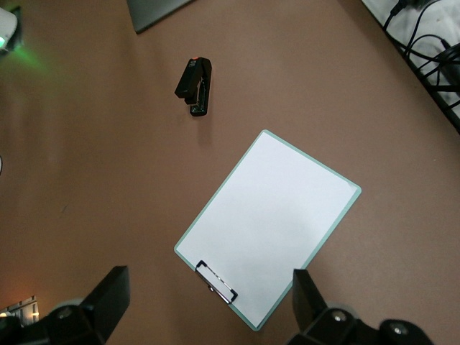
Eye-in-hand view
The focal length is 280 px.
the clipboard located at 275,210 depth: 518 mm.
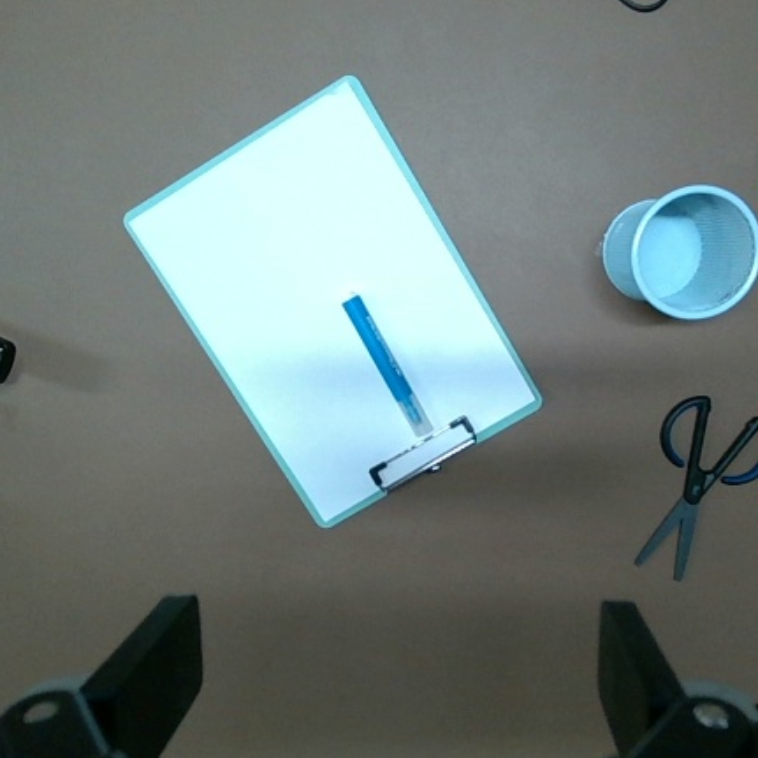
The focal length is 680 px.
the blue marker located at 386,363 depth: 557 mm.
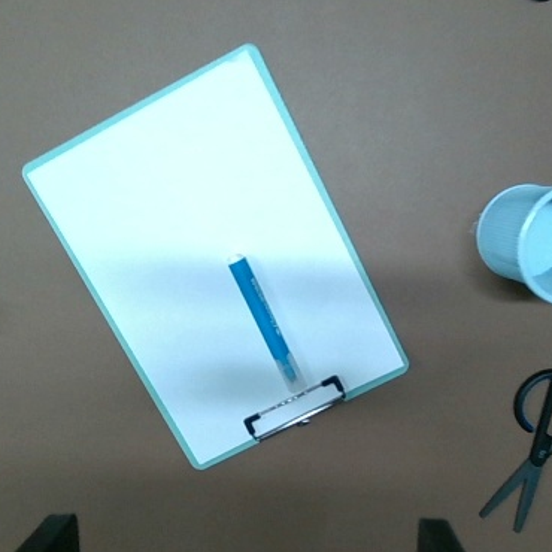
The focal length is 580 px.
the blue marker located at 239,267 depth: 490 mm.
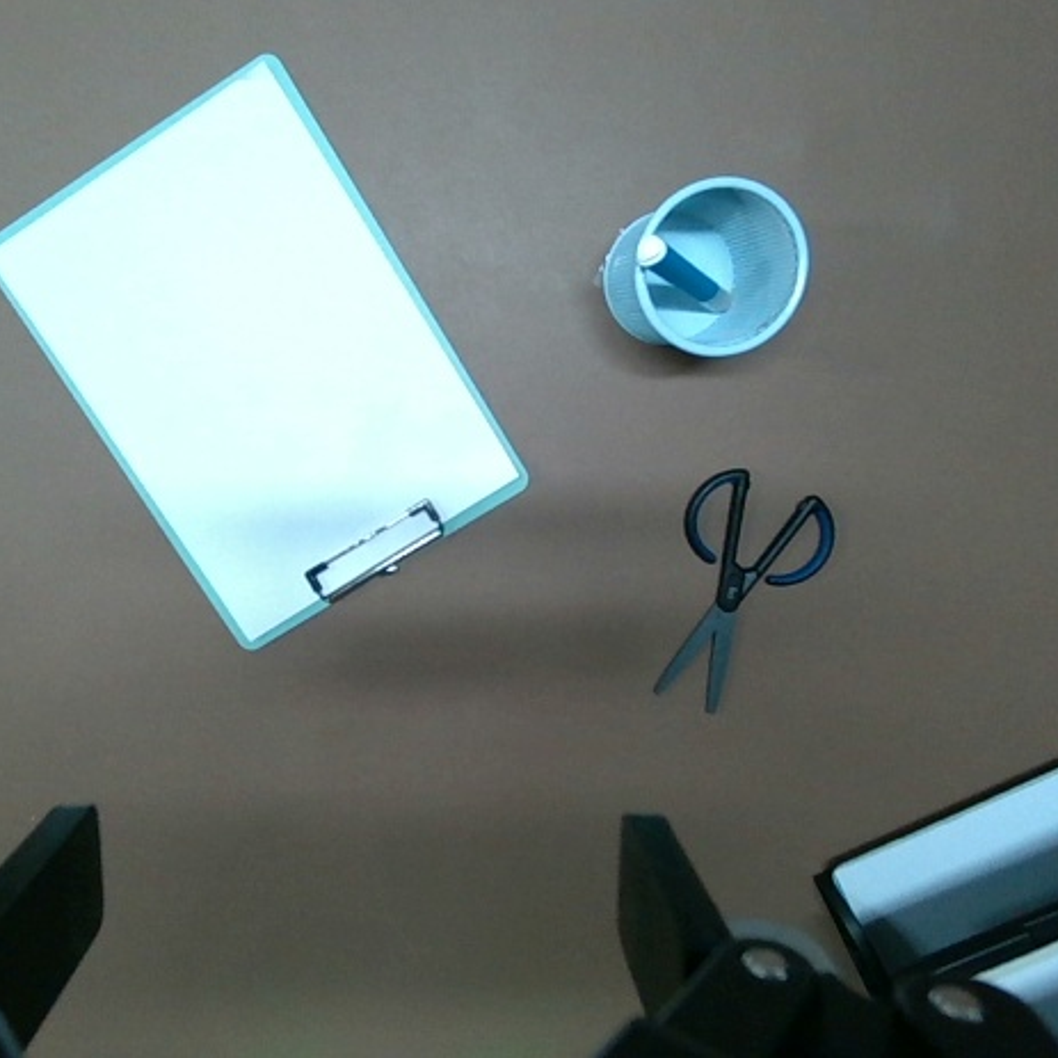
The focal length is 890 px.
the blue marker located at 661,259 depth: 435 mm.
